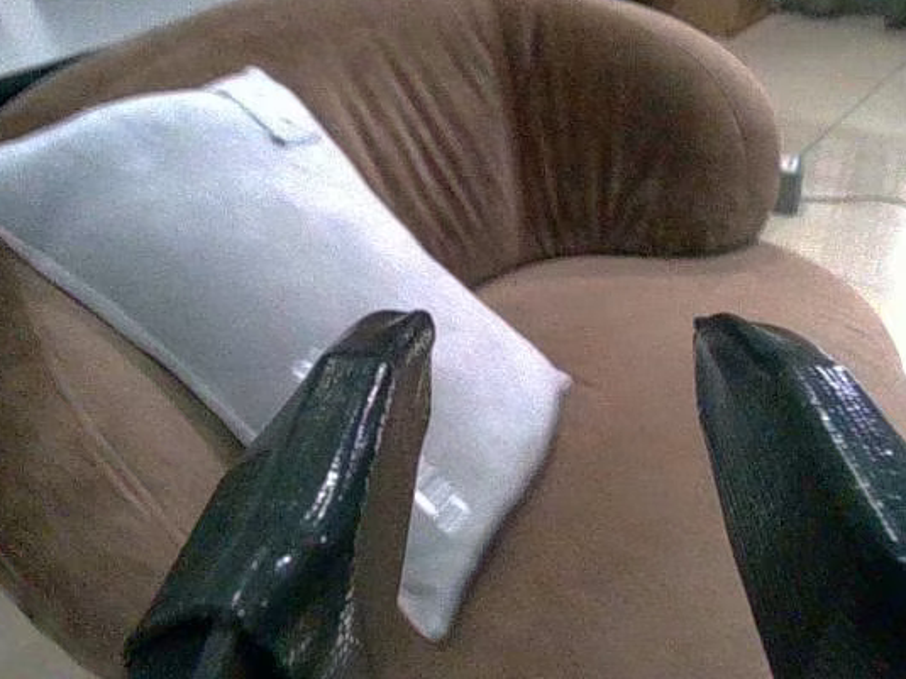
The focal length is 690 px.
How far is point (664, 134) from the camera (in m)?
0.80
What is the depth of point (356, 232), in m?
0.52
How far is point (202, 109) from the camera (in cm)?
50.1
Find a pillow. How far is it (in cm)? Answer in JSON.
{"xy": [204, 217], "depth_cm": 46.3}
